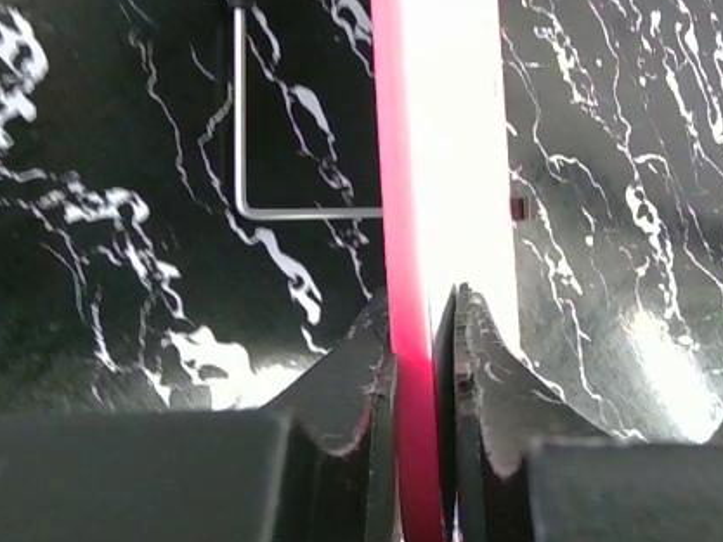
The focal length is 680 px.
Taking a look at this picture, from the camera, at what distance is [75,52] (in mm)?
284

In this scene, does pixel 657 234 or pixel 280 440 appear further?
pixel 657 234

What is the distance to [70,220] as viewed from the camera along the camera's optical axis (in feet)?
0.927

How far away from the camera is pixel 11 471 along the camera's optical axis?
41mm

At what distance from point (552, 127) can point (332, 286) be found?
0.188m

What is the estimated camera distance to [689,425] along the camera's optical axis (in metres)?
0.485

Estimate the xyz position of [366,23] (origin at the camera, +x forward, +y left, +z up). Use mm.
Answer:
(352, -3, 132)

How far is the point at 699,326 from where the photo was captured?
496mm

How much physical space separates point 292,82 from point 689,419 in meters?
0.377

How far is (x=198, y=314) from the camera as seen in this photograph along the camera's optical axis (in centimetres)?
30.8

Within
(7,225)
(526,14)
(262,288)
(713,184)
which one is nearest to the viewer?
(7,225)

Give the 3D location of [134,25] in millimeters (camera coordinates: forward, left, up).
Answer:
(295, 97, 106)

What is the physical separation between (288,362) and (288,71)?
0.140 m

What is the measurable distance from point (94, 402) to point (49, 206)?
8.0 cm

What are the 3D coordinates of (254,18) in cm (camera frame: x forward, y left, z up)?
(32.1, 5.1, 12.1)

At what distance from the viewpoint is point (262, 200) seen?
323mm

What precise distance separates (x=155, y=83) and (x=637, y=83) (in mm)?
339

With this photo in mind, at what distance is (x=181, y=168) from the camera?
30.4 cm

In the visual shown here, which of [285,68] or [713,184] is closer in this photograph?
[285,68]

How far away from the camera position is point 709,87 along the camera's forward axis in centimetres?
51.5

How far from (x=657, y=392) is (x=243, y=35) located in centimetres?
36.5

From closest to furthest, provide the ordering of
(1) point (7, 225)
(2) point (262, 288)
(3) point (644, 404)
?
(1) point (7, 225), (2) point (262, 288), (3) point (644, 404)
